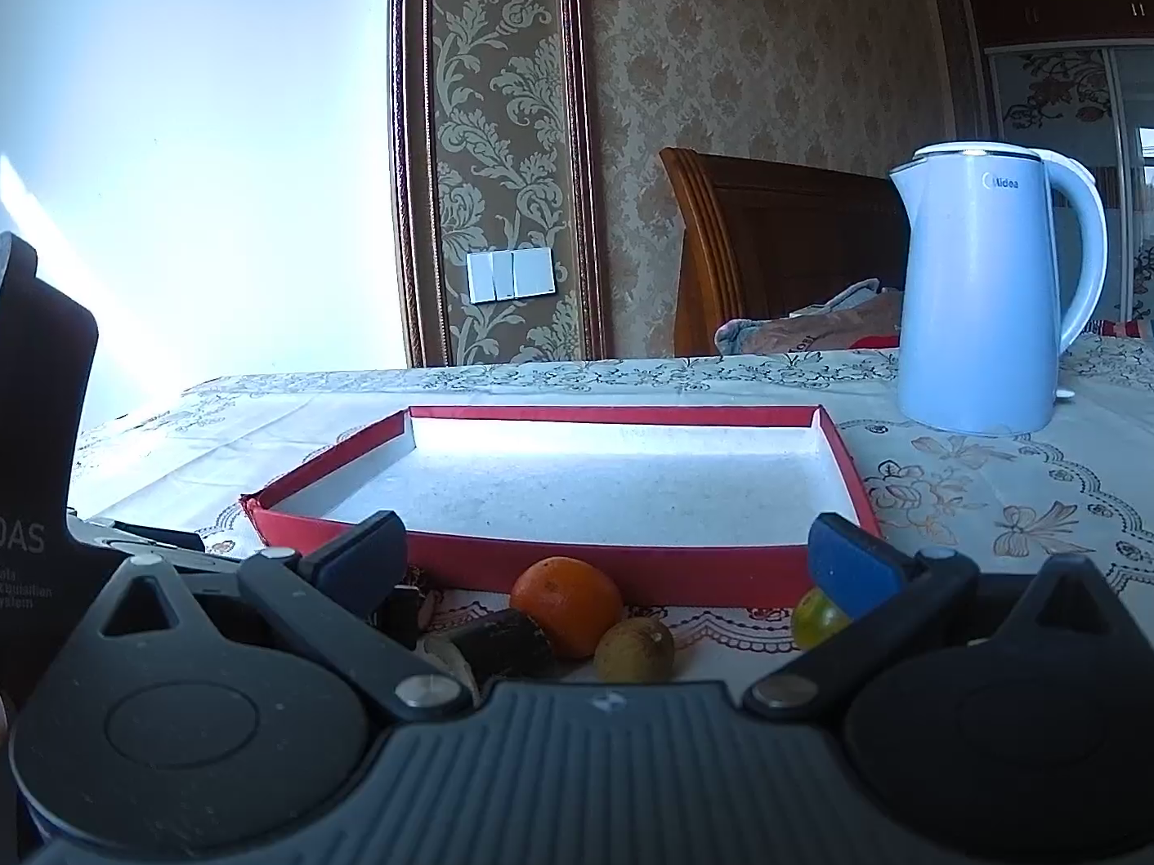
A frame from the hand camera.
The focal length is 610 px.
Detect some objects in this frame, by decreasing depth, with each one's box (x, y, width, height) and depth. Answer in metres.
1. wooden bed headboard: [660, 148, 250, 208], 1.427 m
2. white light switch: [512, 247, 44, 52], 1.131 m
3. white light switch: [491, 251, 26, 50], 1.093 m
4. white light switch: [467, 252, 29, 52], 1.064 m
5. light blue electric kettle: [890, 142, 217, 293], 0.410 m
6. red and white box: [243, 405, 636, 204], 0.345 m
7. orange fruit: [509, 556, 115, 104], 0.211 m
8. green fruit: [790, 587, 61, 63], 0.204 m
9. brown kiwi fruit: [594, 618, 81, 65], 0.196 m
10. black cylindrical object: [418, 609, 138, 92], 0.194 m

